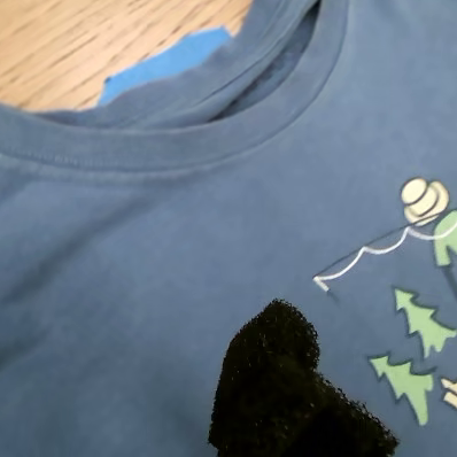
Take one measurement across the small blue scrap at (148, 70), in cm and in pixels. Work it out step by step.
Actual size: about 6.4 cm
Opposite edges: (100, 95), (227, 31)
Apparent size = sqrt((227 - 100)^2 + (95 - 31)^2) = 142 px
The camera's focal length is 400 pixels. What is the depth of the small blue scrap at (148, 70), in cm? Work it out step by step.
Depth = focal length * actual size / apparent size = 400 * 6.4 / 142 = 18.0 cm
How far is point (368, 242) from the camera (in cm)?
16.7
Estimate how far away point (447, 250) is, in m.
0.17
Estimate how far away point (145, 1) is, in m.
0.18
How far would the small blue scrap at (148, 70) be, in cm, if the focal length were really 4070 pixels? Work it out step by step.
Depth = focal length * actual size / apparent size = 4070 * 6.4 / 142 = 183.4 cm
